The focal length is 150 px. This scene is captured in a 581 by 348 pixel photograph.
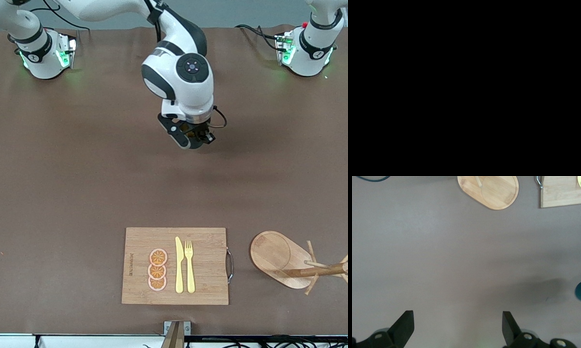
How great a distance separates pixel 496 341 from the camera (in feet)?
2.174

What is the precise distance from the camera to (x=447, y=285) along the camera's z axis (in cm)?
60.8

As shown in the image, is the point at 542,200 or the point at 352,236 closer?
the point at 542,200

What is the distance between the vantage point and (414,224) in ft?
1.826

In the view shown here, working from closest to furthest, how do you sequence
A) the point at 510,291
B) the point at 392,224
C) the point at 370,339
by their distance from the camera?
the point at 370,339 < the point at 392,224 < the point at 510,291

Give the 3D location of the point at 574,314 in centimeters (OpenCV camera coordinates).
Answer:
(45.3, 22.0, 62.3)

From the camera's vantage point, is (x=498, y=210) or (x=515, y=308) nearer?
(x=498, y=210)

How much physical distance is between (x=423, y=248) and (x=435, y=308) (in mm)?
254

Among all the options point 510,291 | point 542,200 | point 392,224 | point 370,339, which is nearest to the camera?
point 370,339

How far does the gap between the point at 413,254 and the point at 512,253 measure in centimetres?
37.9

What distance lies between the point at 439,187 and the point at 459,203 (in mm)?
87

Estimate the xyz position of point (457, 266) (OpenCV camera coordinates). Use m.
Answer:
(-0.034, 0.016, 0.589)

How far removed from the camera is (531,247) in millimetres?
566

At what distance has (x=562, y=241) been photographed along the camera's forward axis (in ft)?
1.829

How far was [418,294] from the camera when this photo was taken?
62.0cm

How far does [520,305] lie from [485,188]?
0.473m

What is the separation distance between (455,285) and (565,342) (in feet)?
1.725

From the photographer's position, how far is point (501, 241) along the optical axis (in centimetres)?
56.4

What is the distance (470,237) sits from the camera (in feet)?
1.847

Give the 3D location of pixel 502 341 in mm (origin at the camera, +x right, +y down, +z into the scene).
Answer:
(161, 355, 662)

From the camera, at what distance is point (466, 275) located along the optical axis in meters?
0.597

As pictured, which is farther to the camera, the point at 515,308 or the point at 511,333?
the point at 515,308

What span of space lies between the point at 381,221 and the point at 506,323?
590 millimetres
